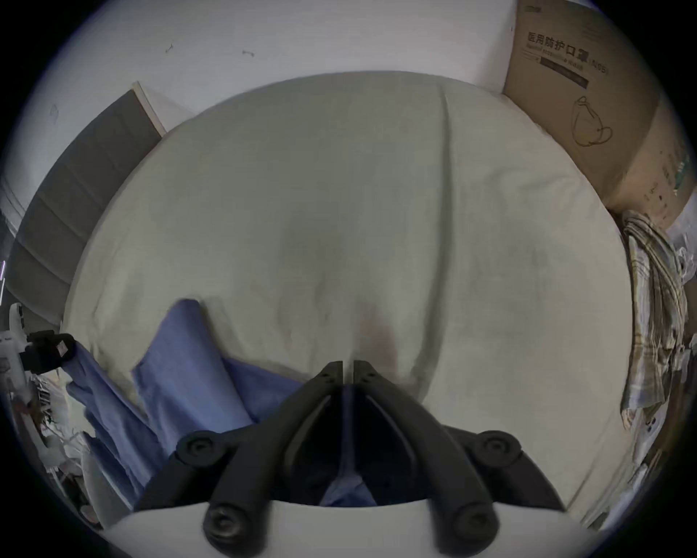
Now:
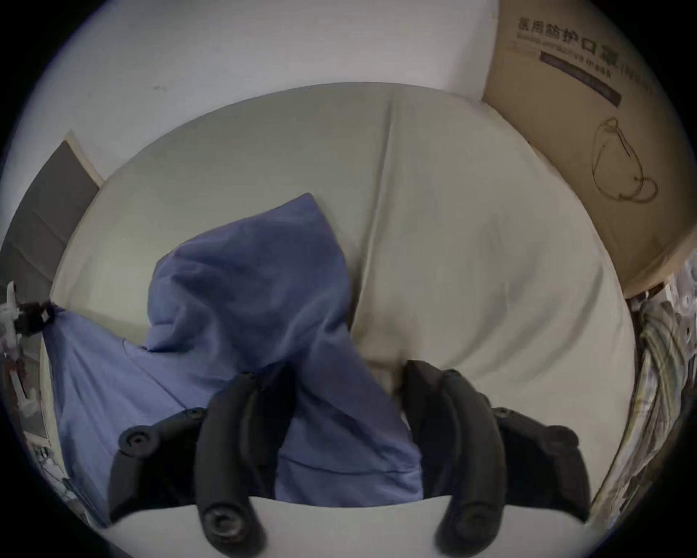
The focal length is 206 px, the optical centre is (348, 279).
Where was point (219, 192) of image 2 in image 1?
[356, 108]
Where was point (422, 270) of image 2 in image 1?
[468, 139]
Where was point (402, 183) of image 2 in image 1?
[454, 117]
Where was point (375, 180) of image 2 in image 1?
[442, 115]
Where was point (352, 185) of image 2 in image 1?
[432, 114]
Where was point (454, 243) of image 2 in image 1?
[480, 136]
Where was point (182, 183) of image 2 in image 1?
[316, 105]
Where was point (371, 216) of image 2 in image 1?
[444, 123]
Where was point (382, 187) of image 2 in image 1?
[446, 117]
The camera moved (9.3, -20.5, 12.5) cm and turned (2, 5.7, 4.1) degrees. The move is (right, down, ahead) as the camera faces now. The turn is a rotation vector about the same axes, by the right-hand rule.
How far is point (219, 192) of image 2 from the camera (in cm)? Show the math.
Match in image 1: (356, 108)
Lens distortion: too large to triangulate
Estimated depth ≈ 16.9 cm
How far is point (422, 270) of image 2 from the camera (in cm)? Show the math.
Match in image 1: (468, 139)
Lens distortion: too large to triangulate
Estimated depth ≈ 12.2 cm
